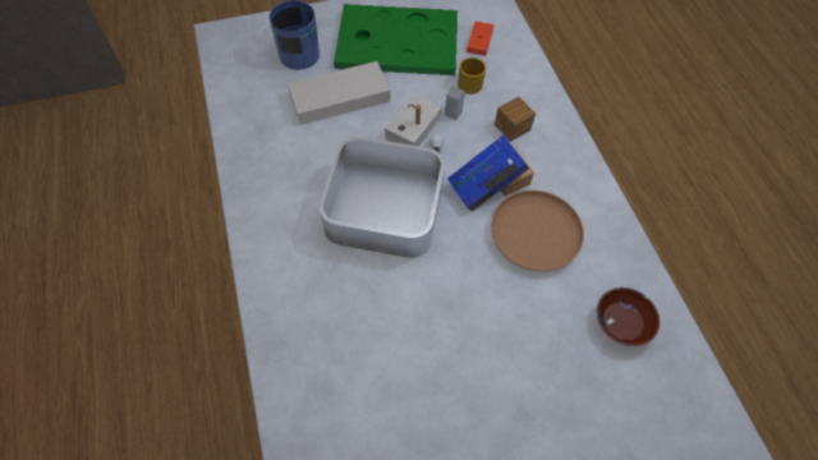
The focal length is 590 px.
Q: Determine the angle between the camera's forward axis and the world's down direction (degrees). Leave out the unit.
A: 30
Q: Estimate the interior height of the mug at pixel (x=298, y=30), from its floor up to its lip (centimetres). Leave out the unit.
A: 8
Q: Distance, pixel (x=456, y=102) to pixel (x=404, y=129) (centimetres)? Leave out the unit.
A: 10
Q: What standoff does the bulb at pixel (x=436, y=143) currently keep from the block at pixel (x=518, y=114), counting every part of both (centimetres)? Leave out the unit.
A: 10
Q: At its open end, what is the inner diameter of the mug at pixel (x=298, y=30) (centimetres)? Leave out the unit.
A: 7
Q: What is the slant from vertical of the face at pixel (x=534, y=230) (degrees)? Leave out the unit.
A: 90
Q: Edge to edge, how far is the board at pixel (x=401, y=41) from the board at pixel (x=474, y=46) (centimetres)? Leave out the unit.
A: 2
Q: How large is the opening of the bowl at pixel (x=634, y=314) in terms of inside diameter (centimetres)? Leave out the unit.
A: 8
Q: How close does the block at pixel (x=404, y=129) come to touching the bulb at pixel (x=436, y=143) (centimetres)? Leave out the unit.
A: 1
